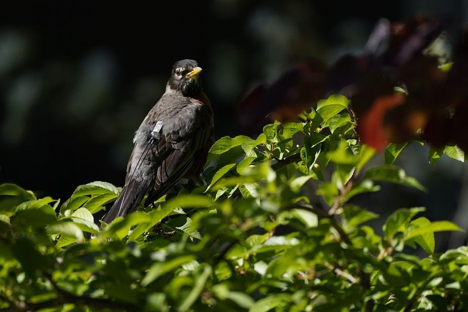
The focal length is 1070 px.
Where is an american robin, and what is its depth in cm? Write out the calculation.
Location: (168, 141)
Edge pixels: (108, 222), (200, 69)
Span in pixels = √((200 − 108)² + (222 − 69)²) = 179 px
Physical span ≈ 21.0 cm
Distance from the camera = focal length × physical span ÷ span in pixels = 1070 × 21.0 ÷ 179 = 125.5 cm
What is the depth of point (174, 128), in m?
1.27
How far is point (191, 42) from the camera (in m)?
1.61
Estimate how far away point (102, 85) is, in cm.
156.4
